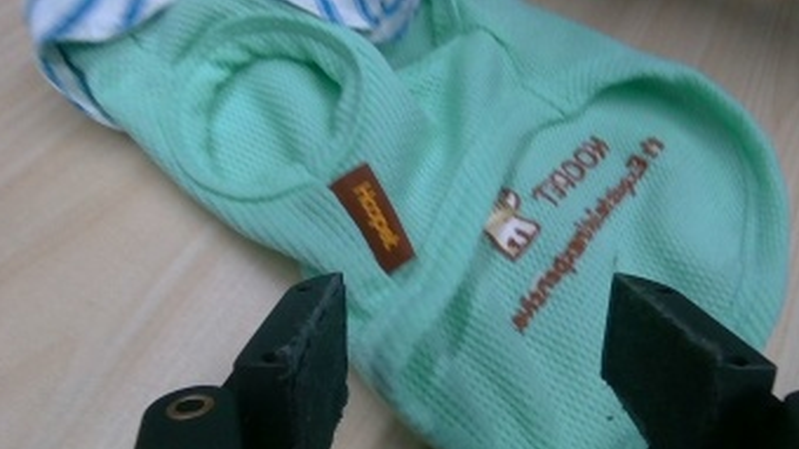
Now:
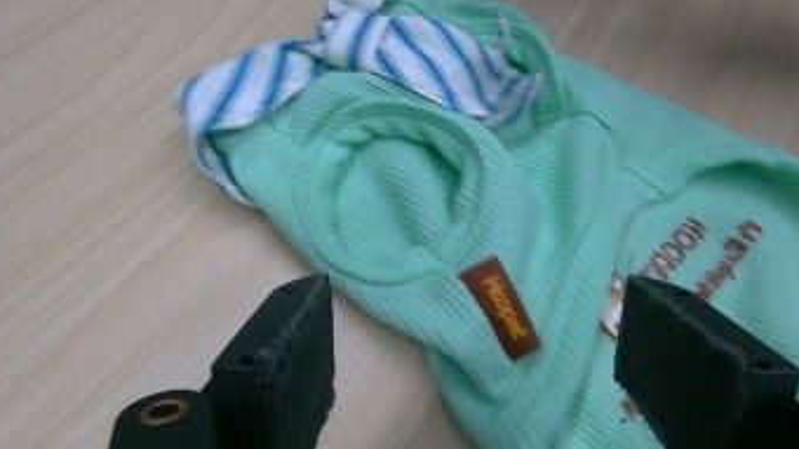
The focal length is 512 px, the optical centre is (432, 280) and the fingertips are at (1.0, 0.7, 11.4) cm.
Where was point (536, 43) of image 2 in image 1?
out of view
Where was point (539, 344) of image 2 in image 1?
[413, 252]
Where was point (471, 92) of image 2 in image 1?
[352, 5]
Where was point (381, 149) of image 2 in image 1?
[262, 69]
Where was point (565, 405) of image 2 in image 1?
[438, 313]
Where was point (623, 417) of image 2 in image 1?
[511, 331]
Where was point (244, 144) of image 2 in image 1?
[104, 61]
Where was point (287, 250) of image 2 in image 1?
[157, 173]
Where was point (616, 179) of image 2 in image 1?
[511, 95]
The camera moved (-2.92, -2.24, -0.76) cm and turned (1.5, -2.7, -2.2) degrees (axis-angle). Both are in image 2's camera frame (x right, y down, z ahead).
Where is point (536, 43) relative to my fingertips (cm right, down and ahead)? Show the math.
Same point in image 1: out of view, so can't triangulate
Depth ~ 19.7 cm
Right of the camera = (x - centre x) * depth / focal length = (536 - 432) * 19.7 / 512 = 4.0 cm
Down from the camera = (y - centre y) * depth / focal length = (43 - 280) * 19.7 / 512 = -9.1 cm
From the fingertips = (right, down, depth) - fingertips = (4.0, -9.1, 19.7) - (1.0, 0.7, 11.4) = (3.0, -9.8, 8.3) cm
Between the fingers? no
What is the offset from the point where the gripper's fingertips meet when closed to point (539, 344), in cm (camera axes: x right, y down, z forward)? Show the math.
Same point in image 1: (413, 252)
Lens distortion: small
Corrected for the turn = (413, 252) rotated by (-1.5, 2.7, 2.2) degrees = (438, 265)
Parallax in x = 438 - 539 = -101 px
Pixels from centre = 438 - 432 = 6 px
Depth = (focal length * move right - pixels from centre * move ahead) / parallax = (512 * (-2.92) - 6 * (-0.76)) / (-101) = (-1495.04 - (-4.56)) / (-101) = -1490.48 / (-101) = 14.8 cm
Right of the camera = (x - centre x) * depth / focal length = (539 - 432) * 14.8 / 512 = 3.1 cm
Down from the camera = (y - centre y) * depth / focal length = (344 - 280) * 14.8 / 512 = 1.9 cm
From the fingertips = (right, down, depth) - fingertips = (3.1, 1.9, 14.8) - (1.0, 0.7, 11.4) = (2.1, 1.2, 3.4) cm
Between the fingers? no
